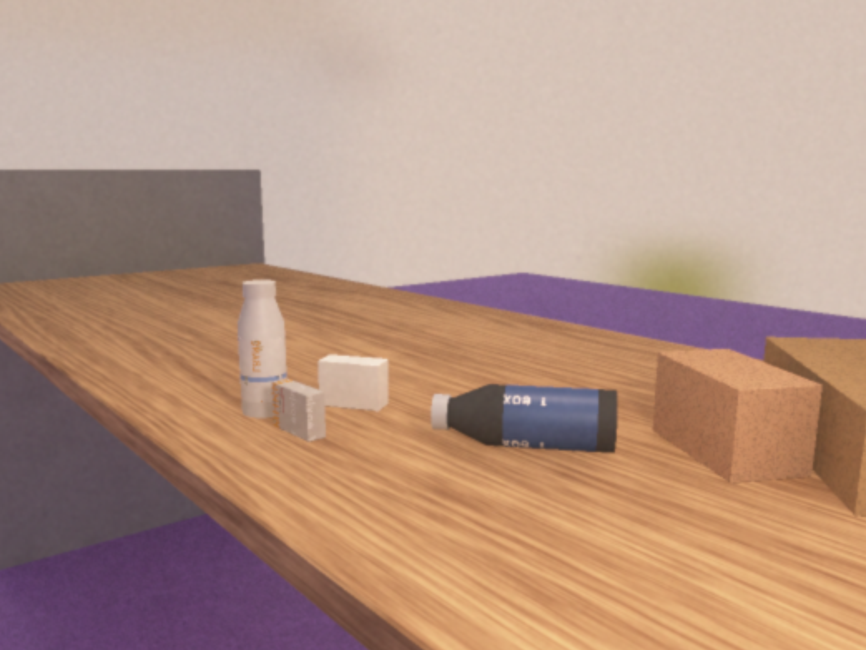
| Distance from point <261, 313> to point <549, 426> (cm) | 28.1 cm |
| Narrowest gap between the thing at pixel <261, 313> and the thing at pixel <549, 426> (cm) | 15.7 cm |
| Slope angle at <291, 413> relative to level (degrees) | 90° |
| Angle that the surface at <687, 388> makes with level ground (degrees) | 90° |
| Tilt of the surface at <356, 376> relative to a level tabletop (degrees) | 90° |
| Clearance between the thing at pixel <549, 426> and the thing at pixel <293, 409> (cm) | 9.3 cm |
